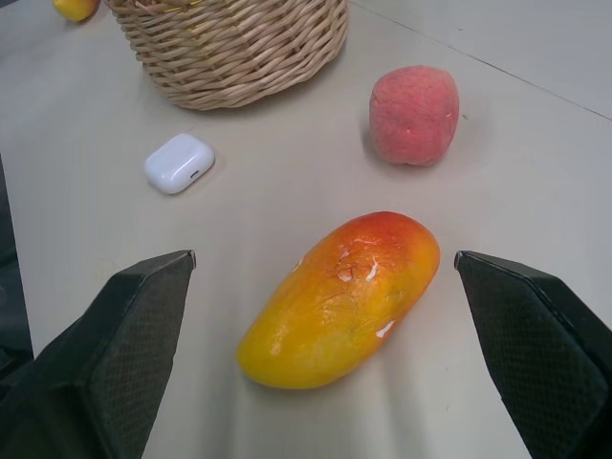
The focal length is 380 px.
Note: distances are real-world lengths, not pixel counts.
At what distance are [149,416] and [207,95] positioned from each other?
280 mm

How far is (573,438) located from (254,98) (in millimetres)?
290

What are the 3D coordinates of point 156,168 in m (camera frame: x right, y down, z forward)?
(-0.107, -0.045, 0.282)

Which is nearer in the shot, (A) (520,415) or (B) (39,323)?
(A) (520,415)

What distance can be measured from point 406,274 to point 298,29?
0.204 m

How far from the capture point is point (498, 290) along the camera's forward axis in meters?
0.082

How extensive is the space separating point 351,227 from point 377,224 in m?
0.013

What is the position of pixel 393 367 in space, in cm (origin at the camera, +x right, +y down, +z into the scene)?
(4.7, 7.0, 18.9)

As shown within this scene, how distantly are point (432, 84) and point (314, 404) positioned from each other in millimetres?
189

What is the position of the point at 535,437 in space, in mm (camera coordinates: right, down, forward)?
(43, 38, 69)

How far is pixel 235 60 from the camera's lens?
0.281 m

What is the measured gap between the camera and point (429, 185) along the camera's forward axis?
24.3cm

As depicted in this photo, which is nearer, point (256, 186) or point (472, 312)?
point (472, 312)

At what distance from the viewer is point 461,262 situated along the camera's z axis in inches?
3.90

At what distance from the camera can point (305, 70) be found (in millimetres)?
293

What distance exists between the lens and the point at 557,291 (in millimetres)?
70

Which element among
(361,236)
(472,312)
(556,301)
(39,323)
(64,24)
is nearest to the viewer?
(556,301)

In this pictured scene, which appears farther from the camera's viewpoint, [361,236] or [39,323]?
[39,323]

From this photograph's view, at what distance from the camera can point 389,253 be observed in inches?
6.82

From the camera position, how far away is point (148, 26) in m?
0.266

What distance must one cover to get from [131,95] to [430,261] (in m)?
0.355

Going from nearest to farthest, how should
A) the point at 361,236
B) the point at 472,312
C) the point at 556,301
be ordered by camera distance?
the point at 556,301 → the point at 472,312 → the point at 361,236

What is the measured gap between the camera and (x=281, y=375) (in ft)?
0.542
